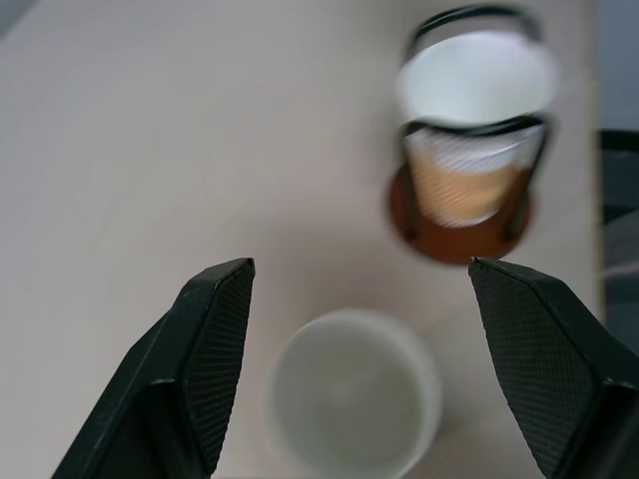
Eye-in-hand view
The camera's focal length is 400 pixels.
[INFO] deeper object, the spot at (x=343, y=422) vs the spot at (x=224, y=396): the spot at (x=343, y=422)
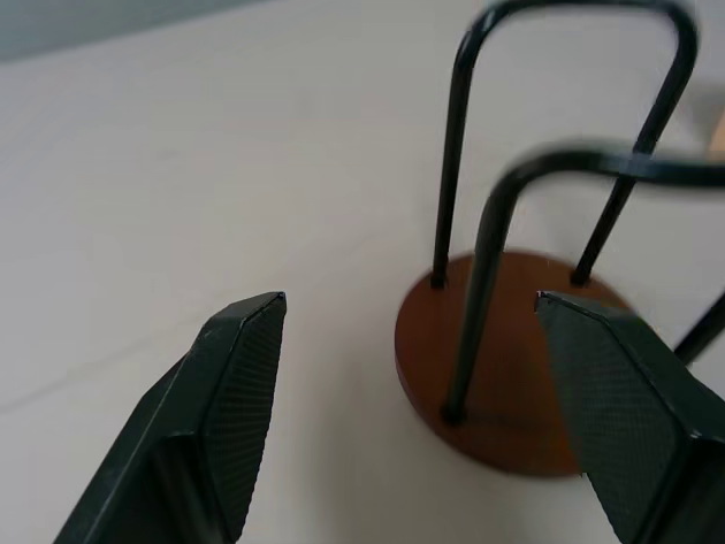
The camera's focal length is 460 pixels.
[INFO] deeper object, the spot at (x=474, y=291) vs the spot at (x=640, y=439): the spot at (x=474, y=291)
